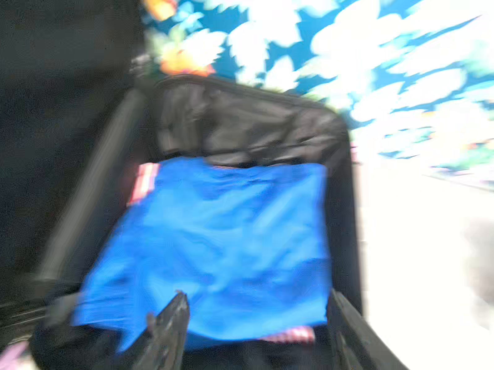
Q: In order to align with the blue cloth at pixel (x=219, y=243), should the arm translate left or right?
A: left
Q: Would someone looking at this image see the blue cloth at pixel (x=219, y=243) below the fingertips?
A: no
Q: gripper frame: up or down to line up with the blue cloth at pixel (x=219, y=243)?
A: down
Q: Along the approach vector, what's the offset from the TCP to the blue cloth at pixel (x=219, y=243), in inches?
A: approximately 6.3 in
